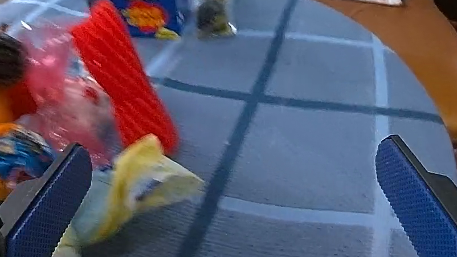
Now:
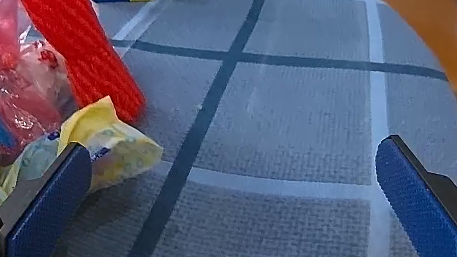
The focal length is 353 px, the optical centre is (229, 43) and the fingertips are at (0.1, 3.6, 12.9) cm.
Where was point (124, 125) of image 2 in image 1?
[169, 160]
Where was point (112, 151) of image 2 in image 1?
[161, 183]
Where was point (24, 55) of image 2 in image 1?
[69, 91]
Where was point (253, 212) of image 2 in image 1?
[276, 235]
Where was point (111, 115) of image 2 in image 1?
[158, 152]
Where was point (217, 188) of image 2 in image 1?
[244, 215]
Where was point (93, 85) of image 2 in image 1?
[136, 123]
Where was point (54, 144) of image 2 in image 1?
[107, 175]
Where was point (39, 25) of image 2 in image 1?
[92, 69]
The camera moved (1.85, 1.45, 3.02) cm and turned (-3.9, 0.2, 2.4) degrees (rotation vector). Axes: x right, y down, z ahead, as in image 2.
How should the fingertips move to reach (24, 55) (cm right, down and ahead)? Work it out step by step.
In image 1: (69, 91)
Lens distortion: too large to triangulate
Depth by eye: about 19.1 cm
Right of the camera: about -12.7 cm
Down from the camera: about 0.7 cm
Offset = (right, down, depth) - fingertips = (-12.7, 0.7, 19.1) - (0.1, 3.6, 12.9) = (-12.8, -2.9, 6.2) cm
Would closing now pinch that exact spot? no
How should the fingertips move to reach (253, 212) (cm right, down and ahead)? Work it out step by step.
In image 1: (276, 235)
Lens distortion: too large to triangulate
Depth by eye: about 15.4 cm
Right of the camera: about 1.1 cm
Down from the camera: about 8.1 cm
Offset = (right, down, depth) - fingertips = (1.1, 8.1, 15.4) - (0.1, 3.6, 12.9) = (1.0, 4.5, 2.5) cm
Would closing now pinch that exact spot? no
